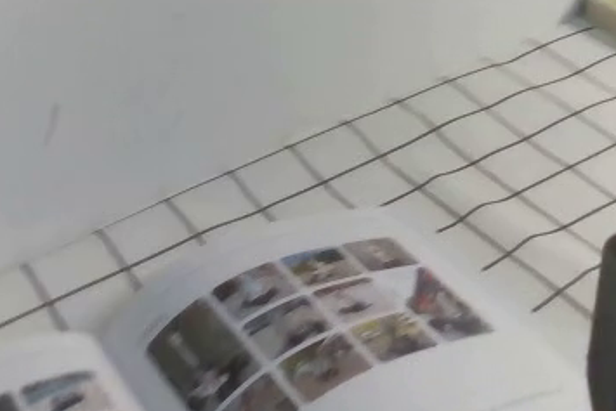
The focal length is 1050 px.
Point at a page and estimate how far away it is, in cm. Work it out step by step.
Position in the image: (281, 373)
Endpoints: (108, 329), (524, 329)
Size in pixels = 524 - 108 = 416 px
Actual size ≈ 22.2 cm
Distance = focal length * actual size / size in pixels = 1050 * 22.2 / 416 = 56.0 cm
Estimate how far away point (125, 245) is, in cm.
61.5
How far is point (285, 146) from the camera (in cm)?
69.0
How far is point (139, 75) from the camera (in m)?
0.58
